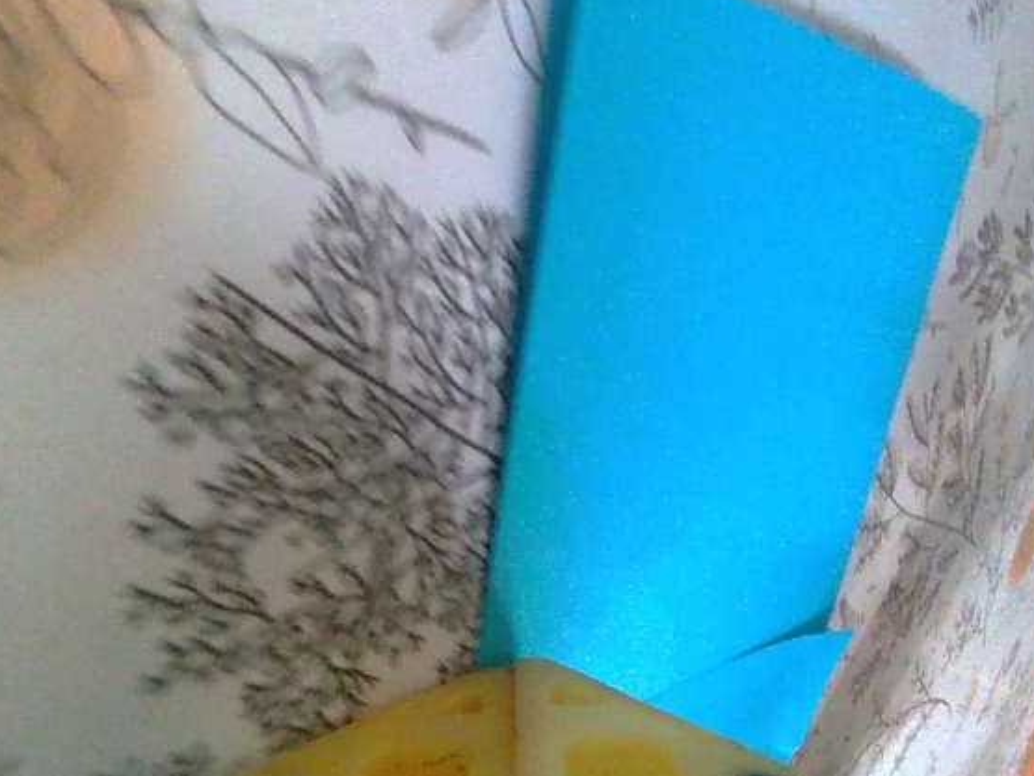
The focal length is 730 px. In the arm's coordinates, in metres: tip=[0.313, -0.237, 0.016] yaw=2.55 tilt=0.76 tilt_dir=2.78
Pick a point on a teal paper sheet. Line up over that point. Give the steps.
Teal paper sheet: at (752, 181)
Spot straight below the gripper: (508, 693)
Gap right in the picture ≈ 0.044 m
Gap up in the picture ≈ 0.064 m
Picture right, in the arm's axes = (cos(yaw), sin(yaw)) = (cos(2.55), sin(2.55)) = (-0.830, 0.558)
Picture up, in the arm's axes = (-sin(yaw), cos(yaw)) = (-0.558, -0.830)
Move = gap right × picture right + gap up × picture up = 0.044 × (-0.830, 0.558) + 0.064 × (-0.558, -0.830) = (-0.072, -0.029) m
Target = tip + move = (0.313, -0.237) + (-0.072, -0.029) = (0.241, -0.266) m
Distance to move = √((-0.072)² + (-0.029)²) = 0.078 m
Lined up to begin with (within 0.02 m)? 0.078 ≥ 0.02, so no
